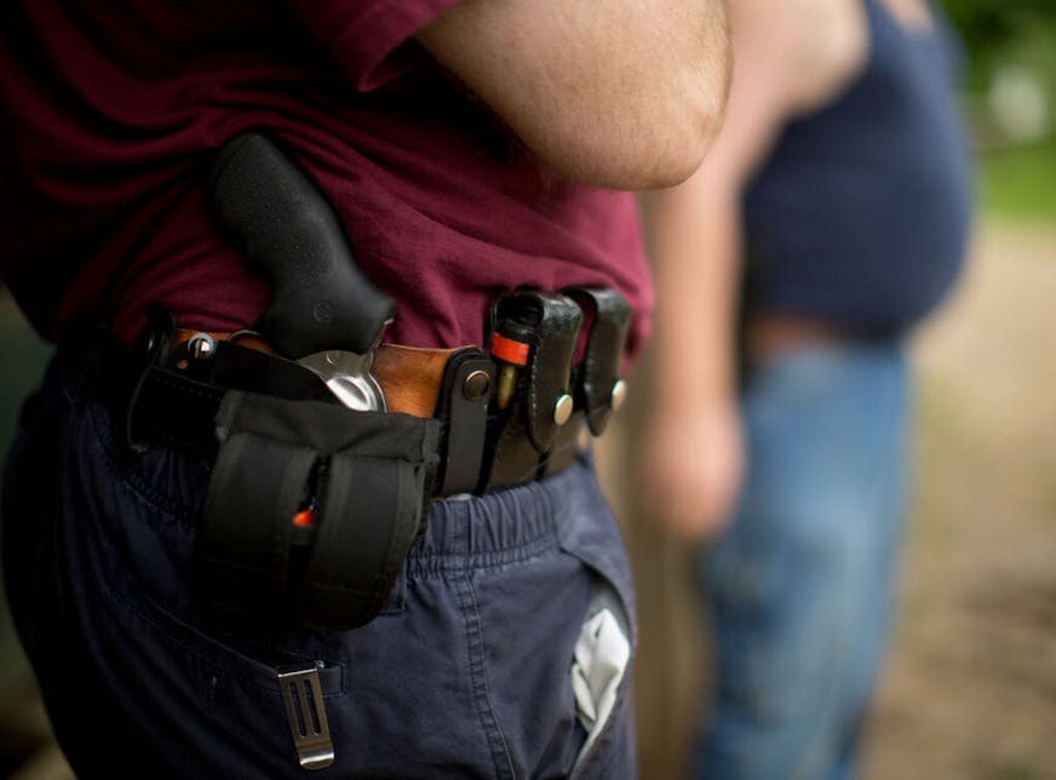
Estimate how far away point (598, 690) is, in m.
1.727
